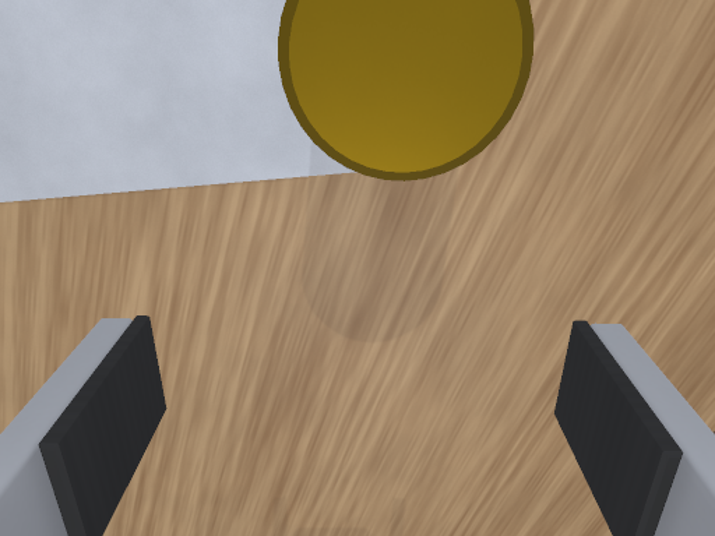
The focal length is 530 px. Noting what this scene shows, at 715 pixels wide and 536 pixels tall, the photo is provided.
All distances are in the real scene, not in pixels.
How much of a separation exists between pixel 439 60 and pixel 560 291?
195 millimetres

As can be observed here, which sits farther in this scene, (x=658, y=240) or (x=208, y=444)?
(x=208, y=444)

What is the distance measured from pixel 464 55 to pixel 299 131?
136 mm

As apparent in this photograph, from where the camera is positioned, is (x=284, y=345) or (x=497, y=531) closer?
(x=284, y=345)

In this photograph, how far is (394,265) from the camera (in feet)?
1.00

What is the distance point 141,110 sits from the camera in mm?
272

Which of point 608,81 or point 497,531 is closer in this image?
point 608,81

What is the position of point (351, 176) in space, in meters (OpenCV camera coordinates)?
(-0.003, -0.049, 0.283)

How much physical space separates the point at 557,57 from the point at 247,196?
0.558 ft

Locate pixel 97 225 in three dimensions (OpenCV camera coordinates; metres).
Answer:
(-0.148, -0.024, 0.304)

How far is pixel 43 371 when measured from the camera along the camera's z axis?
1.162 ft

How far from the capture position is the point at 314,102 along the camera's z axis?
158mm

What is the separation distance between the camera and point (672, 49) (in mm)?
247

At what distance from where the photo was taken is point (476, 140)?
16.1cm

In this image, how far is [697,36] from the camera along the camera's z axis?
0.802ft

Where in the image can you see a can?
(404, 78)

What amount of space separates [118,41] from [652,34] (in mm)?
252

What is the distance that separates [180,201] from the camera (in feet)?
0.97
